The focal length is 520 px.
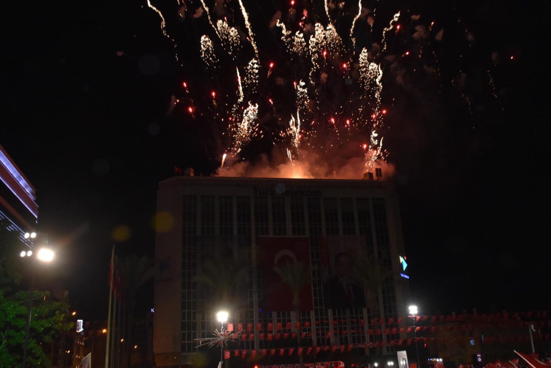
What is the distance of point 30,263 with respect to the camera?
3149 centimetres

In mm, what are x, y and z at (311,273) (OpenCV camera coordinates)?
(4041, 9985, 57615)

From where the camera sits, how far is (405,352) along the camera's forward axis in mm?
37619

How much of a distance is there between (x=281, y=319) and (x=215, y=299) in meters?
8.72

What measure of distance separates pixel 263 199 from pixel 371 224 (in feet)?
45.4

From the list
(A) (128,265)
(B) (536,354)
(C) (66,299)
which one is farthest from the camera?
(C) (66,299)

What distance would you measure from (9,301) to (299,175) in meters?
46.7

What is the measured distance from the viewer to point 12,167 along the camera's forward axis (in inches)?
2309

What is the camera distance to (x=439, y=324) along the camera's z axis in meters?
67.1

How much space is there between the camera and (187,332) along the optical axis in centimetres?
5637

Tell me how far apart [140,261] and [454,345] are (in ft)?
136

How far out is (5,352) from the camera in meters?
24.7

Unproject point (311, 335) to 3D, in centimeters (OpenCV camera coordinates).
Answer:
(408, 1723, 5843)

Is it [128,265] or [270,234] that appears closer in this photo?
[128,265]

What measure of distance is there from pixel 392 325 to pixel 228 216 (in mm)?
23090

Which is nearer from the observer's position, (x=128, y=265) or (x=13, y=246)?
(x=13, y=246)

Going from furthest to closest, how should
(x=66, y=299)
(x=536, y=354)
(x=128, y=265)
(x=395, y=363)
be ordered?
(x=66, y=299), (x=395, y=363), (x=128, y=265), (x=536, y=354)

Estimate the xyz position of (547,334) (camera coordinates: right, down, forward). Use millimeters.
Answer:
(22486, 12458, 42053)

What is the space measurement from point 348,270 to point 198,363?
63.0 ft

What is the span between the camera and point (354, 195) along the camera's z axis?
65.5 meters

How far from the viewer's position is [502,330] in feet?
222

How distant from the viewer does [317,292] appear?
59825 millimetres

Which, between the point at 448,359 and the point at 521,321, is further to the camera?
the point at 448,359
